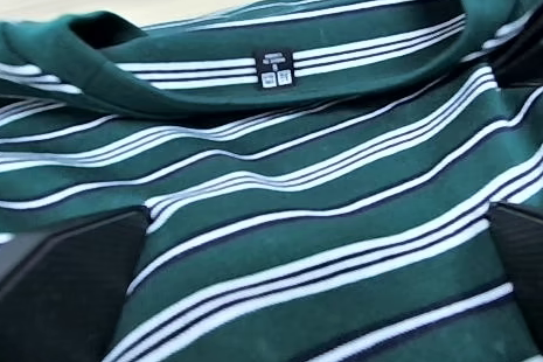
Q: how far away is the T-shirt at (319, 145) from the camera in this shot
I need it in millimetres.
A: It's roughly 134 millimetres from the lens.
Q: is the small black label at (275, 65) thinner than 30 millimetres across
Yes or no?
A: Yes.
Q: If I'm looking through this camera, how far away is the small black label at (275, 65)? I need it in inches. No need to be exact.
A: 6 inches or so.
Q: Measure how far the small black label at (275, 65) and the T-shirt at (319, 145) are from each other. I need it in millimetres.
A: Close to 42 millimetres.
